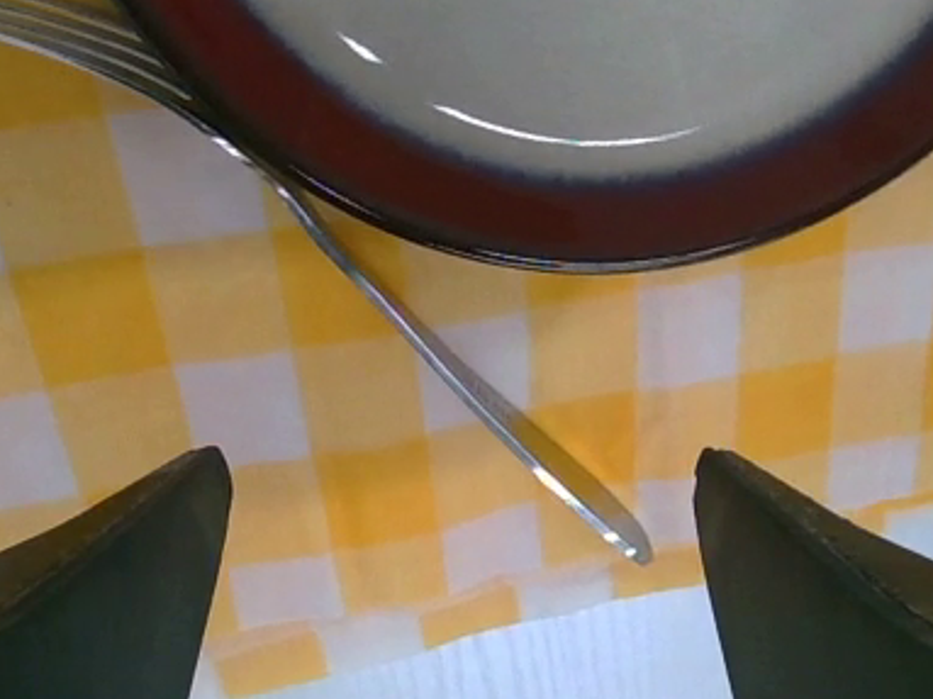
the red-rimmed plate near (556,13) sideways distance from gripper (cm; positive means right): 1.8
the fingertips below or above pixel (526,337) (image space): below
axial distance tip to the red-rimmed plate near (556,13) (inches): 3.1
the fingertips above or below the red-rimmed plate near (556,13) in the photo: below
